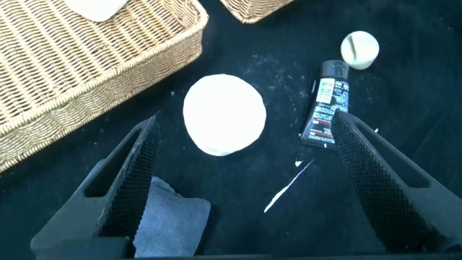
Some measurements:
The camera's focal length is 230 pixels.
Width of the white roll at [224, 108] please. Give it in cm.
10.4
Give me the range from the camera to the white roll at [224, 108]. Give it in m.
0.290
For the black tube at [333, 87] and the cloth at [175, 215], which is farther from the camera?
black tube
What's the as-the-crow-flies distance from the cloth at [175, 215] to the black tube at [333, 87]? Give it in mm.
271
